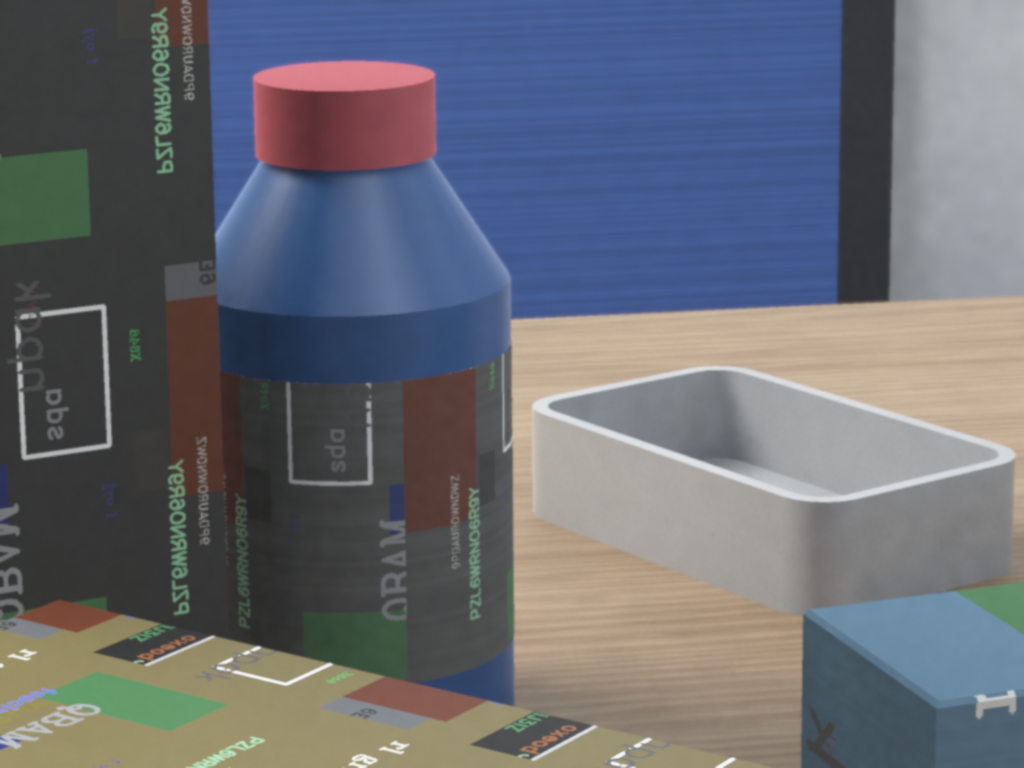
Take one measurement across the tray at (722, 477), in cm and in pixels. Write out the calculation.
Actual span ≈ 10.4 cm
Opposite edges: (532, 420), (1011, 564)
Span in pixels = √((1011 - 532)² + (564 - 420)²) = 500 px
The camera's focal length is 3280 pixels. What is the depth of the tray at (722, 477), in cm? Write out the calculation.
Depth = focal length · actual span / span in pixels = 3280 · 10.4 / 500 = 68.2 cm
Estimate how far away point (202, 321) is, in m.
0.487
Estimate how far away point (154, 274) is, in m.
0.481
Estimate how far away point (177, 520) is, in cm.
49.2
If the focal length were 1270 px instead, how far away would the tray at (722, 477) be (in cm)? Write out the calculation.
Depth = focal length · actual span / span in pixels = 1270 · 10.4 / 500 = 26.4 cm
